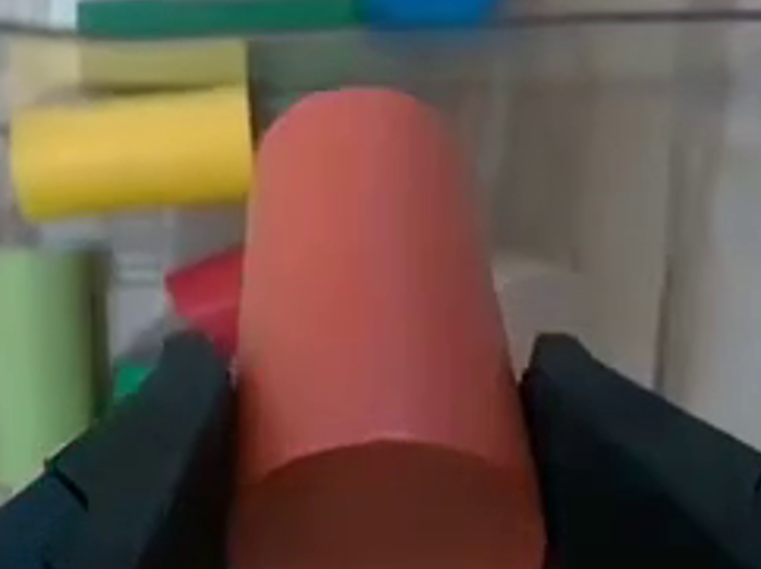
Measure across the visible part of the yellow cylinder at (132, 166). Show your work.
Actual size ~ 2.8 cm
Edges: (125, 97), (136, 206)
Apparent size = sqrt((136 - 125)**2 + (206 - 97)**2) = 110 px
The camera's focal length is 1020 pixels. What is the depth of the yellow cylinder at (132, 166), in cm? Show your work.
Depth = focal length * actual size / apparent size = 1020 * 2.8 / 110 = 26.0 cm
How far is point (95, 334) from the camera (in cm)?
27.5
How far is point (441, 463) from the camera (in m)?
0.09
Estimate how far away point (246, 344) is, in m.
0.10
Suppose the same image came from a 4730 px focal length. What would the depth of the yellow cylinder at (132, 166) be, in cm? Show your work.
Depth = focal length * actual size / apparent size = 4730 * 2.8 / 110 = 120.4 cm
